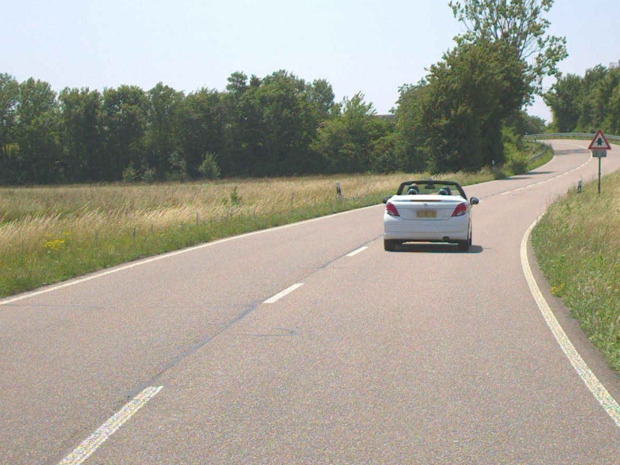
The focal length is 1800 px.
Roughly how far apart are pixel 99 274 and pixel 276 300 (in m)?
5.85

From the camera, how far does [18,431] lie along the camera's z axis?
10990 mm

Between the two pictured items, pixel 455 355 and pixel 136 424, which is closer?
pixel 136 424

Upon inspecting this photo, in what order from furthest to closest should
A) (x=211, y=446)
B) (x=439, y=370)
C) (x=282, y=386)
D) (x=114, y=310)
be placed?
(x=114, y=310)
(x=439, y=370)
(x=282, y=386)
(x=211, y=446)

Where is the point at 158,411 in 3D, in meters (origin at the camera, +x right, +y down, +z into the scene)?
(-0.99, 1.16, 11.85)

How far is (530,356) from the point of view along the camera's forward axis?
1540 cm

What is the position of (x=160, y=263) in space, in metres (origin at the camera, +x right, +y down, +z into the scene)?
(-2.47, 0.51, 29.75)

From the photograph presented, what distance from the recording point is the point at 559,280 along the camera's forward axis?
25871mm

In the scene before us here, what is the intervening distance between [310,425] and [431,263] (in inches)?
750

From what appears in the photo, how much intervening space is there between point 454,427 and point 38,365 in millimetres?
4566

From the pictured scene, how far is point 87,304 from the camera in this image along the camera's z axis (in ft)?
69.5

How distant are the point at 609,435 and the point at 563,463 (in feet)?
3.56

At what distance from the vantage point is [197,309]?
20.2m

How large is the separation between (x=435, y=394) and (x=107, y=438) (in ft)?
10.0

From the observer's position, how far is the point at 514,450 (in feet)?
33.9

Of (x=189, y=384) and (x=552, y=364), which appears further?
(x=552, y=364)

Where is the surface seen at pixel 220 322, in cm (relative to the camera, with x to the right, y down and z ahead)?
(-92, 92, 1850)

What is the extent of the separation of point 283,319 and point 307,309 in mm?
1576

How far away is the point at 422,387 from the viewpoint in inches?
518

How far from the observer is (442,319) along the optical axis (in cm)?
1878

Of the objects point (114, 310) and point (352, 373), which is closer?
point (352, 373)

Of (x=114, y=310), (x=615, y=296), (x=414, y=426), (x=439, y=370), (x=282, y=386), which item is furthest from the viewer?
(x=114, y=310)

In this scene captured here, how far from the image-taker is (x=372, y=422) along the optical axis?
1134cm
